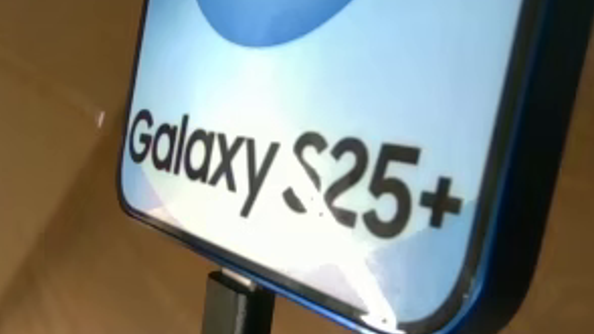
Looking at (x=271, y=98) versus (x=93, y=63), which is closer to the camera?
(x=271, y=98)

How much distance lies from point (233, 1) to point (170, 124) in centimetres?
2.1

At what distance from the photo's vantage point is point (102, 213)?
0.75 metres

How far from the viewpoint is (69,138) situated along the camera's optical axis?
2.799 feet

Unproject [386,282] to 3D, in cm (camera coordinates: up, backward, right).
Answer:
(-1.1, -6.4, 0.8)

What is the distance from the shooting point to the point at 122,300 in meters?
0.62

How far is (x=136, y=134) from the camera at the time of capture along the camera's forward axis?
106mm

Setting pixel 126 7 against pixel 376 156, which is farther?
pixel 126 7

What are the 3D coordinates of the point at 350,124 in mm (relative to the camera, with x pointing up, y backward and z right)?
(4, -70, 5)

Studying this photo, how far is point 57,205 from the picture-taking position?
0.86 m

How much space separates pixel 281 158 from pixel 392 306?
0.077ft

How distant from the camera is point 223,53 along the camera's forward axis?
9.0 cm

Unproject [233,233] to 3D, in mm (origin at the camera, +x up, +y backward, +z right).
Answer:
(-9, -83, -8)

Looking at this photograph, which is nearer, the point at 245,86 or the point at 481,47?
the point at 481,47

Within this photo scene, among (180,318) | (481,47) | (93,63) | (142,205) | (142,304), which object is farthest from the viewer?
(93,63)

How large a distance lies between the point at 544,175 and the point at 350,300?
0.02 metres

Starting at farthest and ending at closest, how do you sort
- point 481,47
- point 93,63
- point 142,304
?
point 93,63 → point 142,304 → point 481,47

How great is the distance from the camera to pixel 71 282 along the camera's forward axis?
28.30 inches

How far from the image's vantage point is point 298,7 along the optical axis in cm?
8.0

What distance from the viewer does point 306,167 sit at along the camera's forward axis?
0.244 ft

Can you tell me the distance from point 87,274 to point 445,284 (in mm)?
696

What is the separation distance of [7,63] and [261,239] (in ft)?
2.65

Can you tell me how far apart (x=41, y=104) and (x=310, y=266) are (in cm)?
82.7
